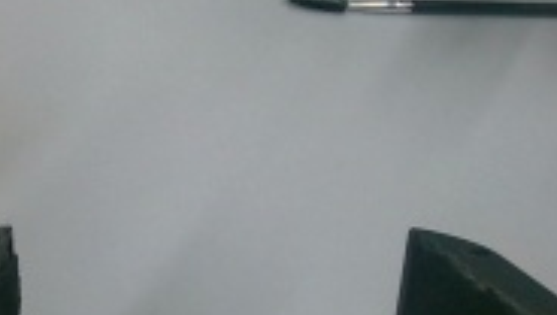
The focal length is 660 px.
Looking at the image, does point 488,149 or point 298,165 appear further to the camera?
point 488,149

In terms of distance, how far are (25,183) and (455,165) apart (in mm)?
166

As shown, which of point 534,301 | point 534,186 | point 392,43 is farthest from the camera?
point 392,43

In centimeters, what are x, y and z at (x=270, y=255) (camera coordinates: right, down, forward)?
(-0.3, 3.4, 23.0)

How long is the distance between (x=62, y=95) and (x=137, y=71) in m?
0.033

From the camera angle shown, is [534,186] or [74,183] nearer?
[74,183]

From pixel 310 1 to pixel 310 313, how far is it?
0.487 ft

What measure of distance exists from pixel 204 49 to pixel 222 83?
0.019 meters

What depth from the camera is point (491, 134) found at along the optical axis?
0.292 m

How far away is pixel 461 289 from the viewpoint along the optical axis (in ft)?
0.294

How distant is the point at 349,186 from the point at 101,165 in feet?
0.306

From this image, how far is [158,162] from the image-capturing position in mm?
241

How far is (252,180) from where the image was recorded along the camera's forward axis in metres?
0.247

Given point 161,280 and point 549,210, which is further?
point 549,210

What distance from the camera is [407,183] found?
0.870ft

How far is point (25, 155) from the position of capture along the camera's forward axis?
227mm

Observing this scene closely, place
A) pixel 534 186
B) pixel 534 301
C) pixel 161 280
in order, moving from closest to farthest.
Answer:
pixel 534 301, pixel 161 280, pixel 534 186

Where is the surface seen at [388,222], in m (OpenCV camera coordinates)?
(0.039, 0.024, 0.252)

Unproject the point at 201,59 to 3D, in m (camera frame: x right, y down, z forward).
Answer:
(-0.033, -0.040, 0.276)

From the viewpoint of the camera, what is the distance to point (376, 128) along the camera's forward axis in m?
0.277

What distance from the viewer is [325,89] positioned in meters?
0.283

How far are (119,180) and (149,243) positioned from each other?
0.092ft

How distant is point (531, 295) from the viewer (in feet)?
0.276
